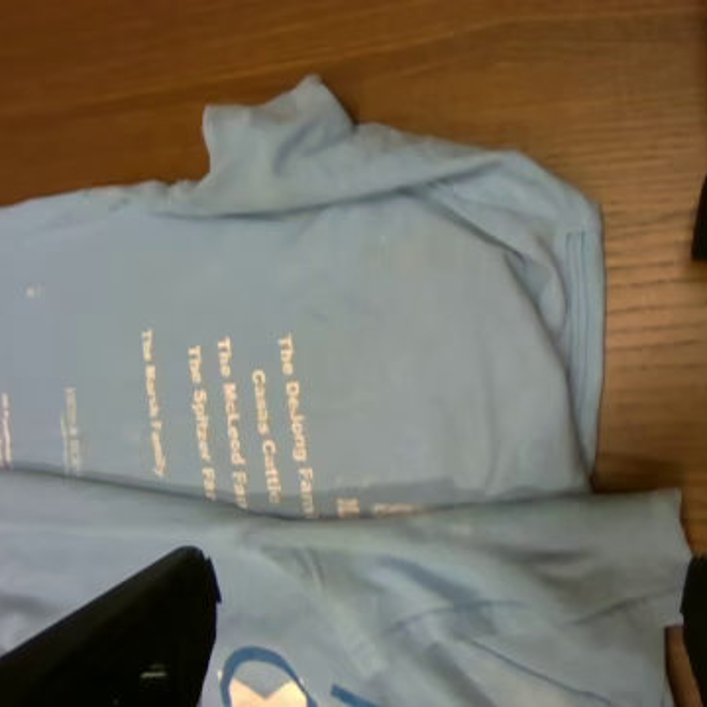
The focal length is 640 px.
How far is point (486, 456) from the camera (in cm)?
32.1
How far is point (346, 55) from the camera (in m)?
0.348
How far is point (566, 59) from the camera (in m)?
0.314
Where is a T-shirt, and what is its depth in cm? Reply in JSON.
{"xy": [285, 336], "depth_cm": 35.5}
